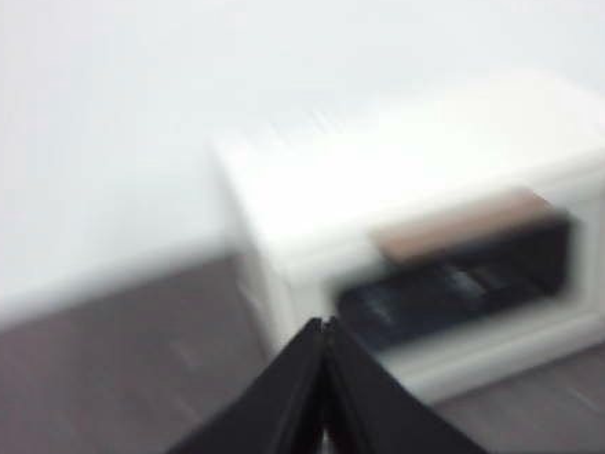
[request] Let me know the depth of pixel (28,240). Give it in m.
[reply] 0.744 m.
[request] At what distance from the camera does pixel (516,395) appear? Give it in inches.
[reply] 21.0 in.
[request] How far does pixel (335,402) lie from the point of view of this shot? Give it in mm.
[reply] 105 mm.
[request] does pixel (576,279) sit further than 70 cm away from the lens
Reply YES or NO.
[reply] NO.
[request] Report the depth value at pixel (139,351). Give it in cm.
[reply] 66.9 cm.
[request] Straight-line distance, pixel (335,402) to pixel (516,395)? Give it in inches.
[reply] 18.8 in.
